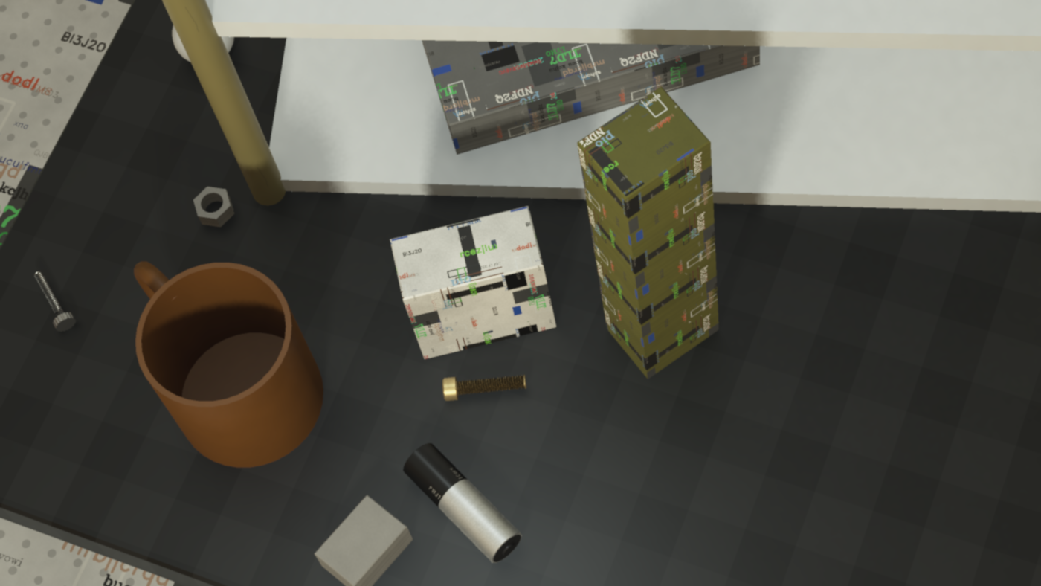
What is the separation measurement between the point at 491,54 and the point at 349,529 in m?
0.28

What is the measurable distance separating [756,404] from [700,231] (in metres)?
0.14

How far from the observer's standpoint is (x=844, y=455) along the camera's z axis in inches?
42.27

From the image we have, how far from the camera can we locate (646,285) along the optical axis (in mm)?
1007

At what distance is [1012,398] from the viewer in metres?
1.08

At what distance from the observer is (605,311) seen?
3.593ft

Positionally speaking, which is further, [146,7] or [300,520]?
[146,7]

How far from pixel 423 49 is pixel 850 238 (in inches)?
10.56

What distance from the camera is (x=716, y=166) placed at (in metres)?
1.14

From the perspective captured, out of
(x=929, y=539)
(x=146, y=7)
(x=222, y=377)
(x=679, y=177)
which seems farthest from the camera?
(x=146, y=7)

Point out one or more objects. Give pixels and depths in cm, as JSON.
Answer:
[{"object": "nut", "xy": [209, 198], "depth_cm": 117.4}, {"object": "battery", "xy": [462, 503], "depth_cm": 106.2}]

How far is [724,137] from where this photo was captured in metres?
1.15

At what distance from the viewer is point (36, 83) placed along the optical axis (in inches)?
78.63

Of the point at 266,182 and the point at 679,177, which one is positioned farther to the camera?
the point at 266,182

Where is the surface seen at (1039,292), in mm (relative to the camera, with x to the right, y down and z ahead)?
(276, 0, 1102)

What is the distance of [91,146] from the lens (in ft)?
3.95

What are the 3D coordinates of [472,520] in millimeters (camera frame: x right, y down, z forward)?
(-25, 116, 1058)

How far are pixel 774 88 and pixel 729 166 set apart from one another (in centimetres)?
5.5
